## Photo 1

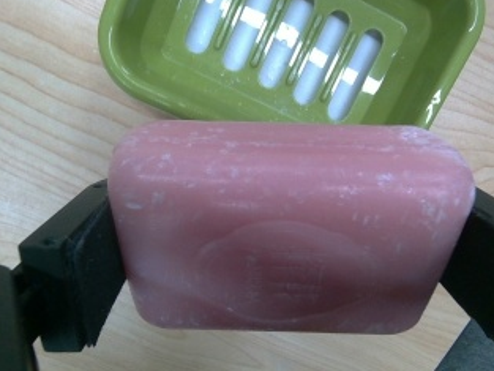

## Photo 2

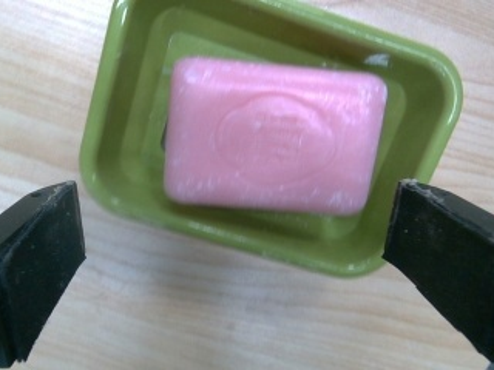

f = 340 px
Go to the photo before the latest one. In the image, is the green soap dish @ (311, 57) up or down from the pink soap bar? up
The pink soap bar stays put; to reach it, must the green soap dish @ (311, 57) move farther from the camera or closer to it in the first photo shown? closer
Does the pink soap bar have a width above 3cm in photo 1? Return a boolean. true
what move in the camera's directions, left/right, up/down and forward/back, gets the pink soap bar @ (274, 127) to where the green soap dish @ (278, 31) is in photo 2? 0cm right, then 4cm up, then 1cm forward
